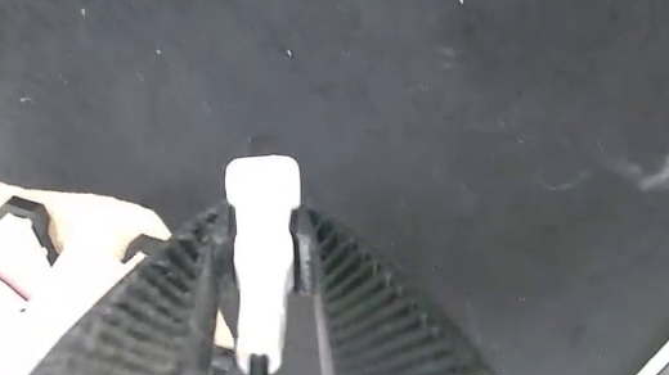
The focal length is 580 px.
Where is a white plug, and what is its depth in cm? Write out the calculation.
Location: (263, 185)
Edges: (263, 157), (263, 355)
Apparent span = 355 - 157 = 198 px
Actual span ≈ 4.3 cm
Depth = focal length · actual span / apparent span = 580 · 4.3 / 198 = 12.6 cm
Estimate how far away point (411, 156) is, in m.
0.212
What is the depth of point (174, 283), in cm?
10.3
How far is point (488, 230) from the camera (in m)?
0.225
